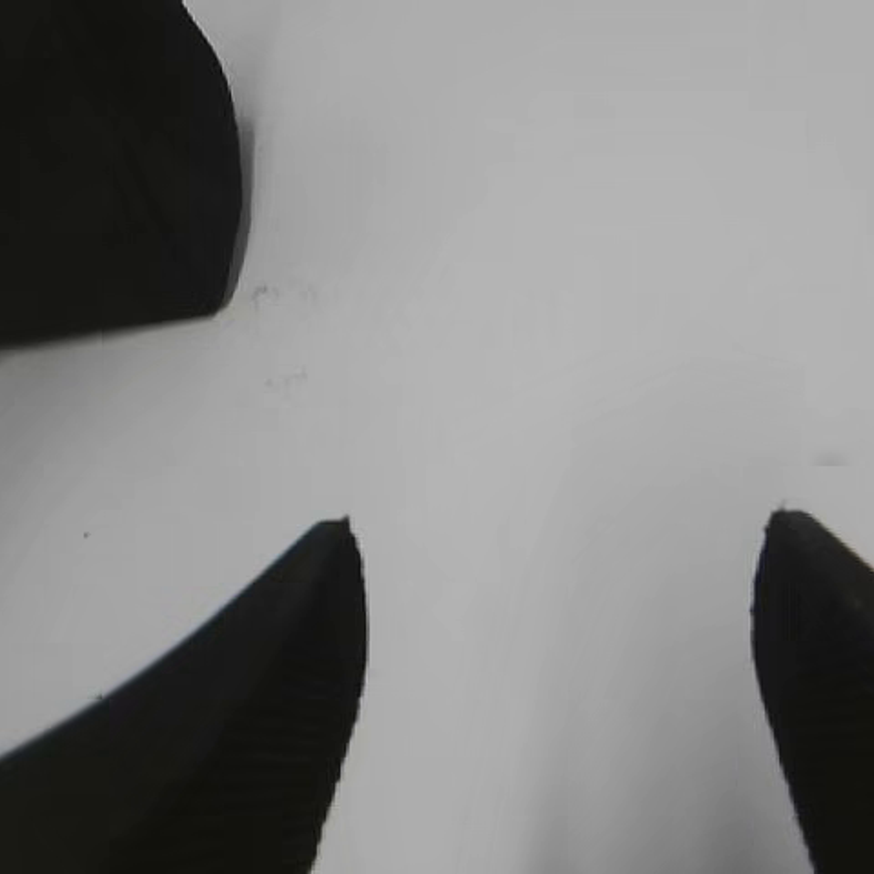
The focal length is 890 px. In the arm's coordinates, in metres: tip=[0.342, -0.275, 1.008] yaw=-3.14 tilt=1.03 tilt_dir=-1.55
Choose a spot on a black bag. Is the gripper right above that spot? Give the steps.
Black bag: at (113, 192)
Going straight down, the gripper lands at: (576, 856)
Offset right in the picture: about -0.195 m
Offset up in the picture: about 0.251 m
Picture right, in the arm's axes = (cos(yaw), sin(yaw)) = (cos(-3.14), sin(-3.14)) = (-1.000, -0.002)
Picture up, in the arm's axes = (-sin(yaw), cos(yaw)) = (0.002, -1.000)
Move = offset right * picture right + offset up * picture up = -0.195 * (-1.000, -0.002) + 0.251 * (0.002, -1.000) = (0.196, -0.251) m
New position = tip + move = (0.342, -0.275) + (0.196, -0.251) = (0.538, -0.526) m
Distance to move = sqrt(0.196^2 + (-0.251)^2) = 0.318 m
Lined up (within 0.02 m)? 0.318 >= 0.02, so no
